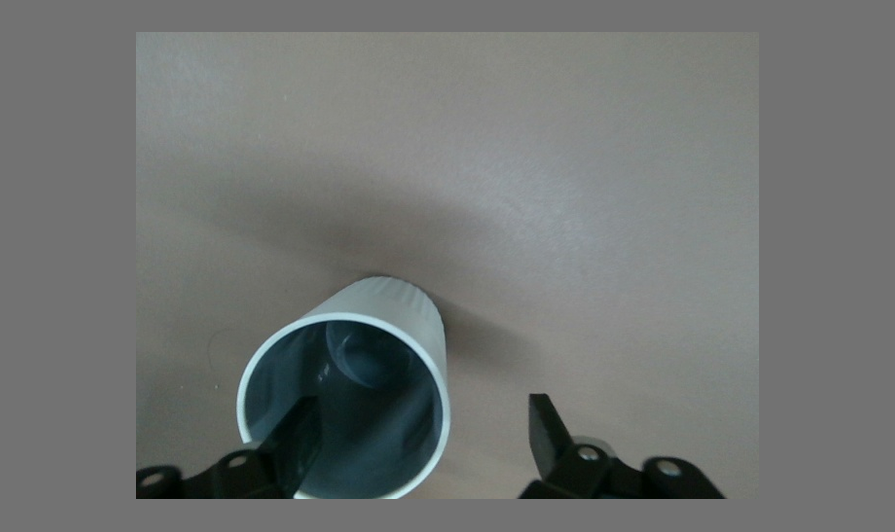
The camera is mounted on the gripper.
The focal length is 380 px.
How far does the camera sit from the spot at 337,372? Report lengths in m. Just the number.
0.219

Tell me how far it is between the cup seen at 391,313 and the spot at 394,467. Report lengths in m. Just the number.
0.065

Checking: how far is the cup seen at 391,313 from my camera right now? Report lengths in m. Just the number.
0.152

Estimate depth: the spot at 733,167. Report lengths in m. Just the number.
0.217

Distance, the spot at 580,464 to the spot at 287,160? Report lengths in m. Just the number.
0.209

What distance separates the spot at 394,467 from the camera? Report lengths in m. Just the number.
0.157

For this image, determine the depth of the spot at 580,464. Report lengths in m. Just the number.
0.100

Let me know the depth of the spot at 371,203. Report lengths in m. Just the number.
0.221

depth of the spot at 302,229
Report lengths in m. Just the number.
0.224

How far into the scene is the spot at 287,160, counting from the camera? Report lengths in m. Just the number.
0.218

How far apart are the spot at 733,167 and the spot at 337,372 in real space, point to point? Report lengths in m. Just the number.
0.259

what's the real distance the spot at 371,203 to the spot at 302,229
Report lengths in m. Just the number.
0.044

